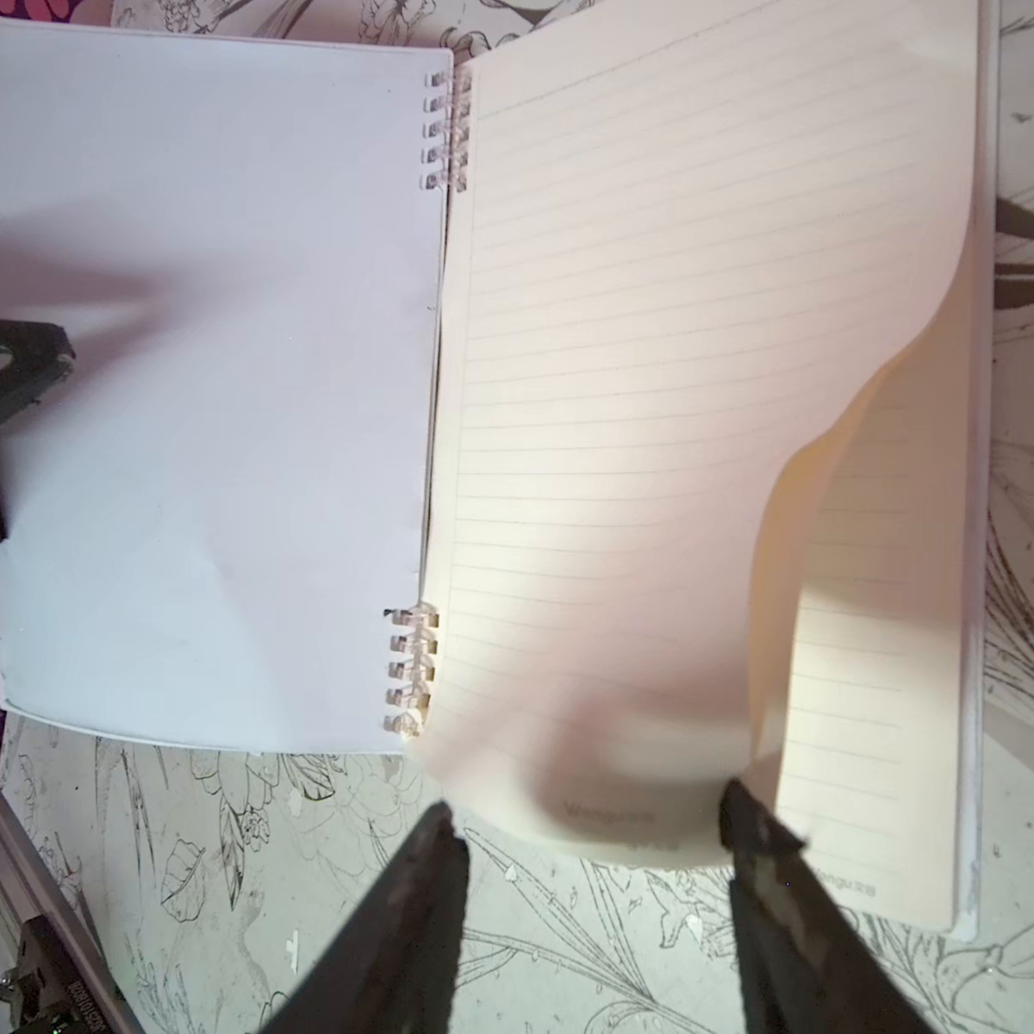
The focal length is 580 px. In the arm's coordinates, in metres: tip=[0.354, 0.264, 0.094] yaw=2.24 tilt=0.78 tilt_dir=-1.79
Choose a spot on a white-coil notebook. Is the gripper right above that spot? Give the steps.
White-coil notebook: pixel (539, 295)
Spot straight below the gripper: (750, 728)
Gap right in the picture: about -0.067 m
Gap up in the picture: about 0.131 m
Picture right, in the arm's axes = (cos(yaw), sin(yaw)) = (cos(2.24), sin(2.24)) = (-0.620, 0.784)
Picture up, in the arm's axes = (-sin(yaw), cos(yaw)) = (-0.784, -0.620)
Move = gap right * picture right + gap up * picture up = -0.067 * (-0.620, 0.784) + 0.131 * (-0.784, -0.620) = (-0.061, -0.134) m
Target = tip + move = (0.354, 0.264) + (-0.061, -0.134) = (0.293, 0.130) m
Length of the move = sqrt((-0.061)^2 + (-0.134)^2) = 0.147 m
Lined up (within 0.02 m)? 0.147 >= 0.02, so no
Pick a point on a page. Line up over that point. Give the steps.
Page: pixel (706, 234)
Spot straight below the gripper: (750, 728)
Gap right in the picture: about -0.007 m
Gap up in the picture: about 0.135 m
Picture right, in the arm's axes = (cos(yaw), sin(yaw)) = (cos(2.24), sin(2.24)) = (-0.620, 0.784)
Picture up, in the arm's axes = (-sin(yaw), cos(yaw)) = (-0.784, -0.620)
Move = gap right * picture right + gap up * picture up = -0.007 * (-0.620, 0.784) + 0.135 * (-0.784, -0.620) = (-0.102, -0.089) m
Target = tip + move = (0.354, 0.264) + (-0.102, -0.089) = (0.252, 0.175) m
Length of the move = sqrt((-0.102)^2 + (-0.089)^2) = 0.135 m
Lined up before the move (within 0.02 m)? 0.135 >= 0.02, so no
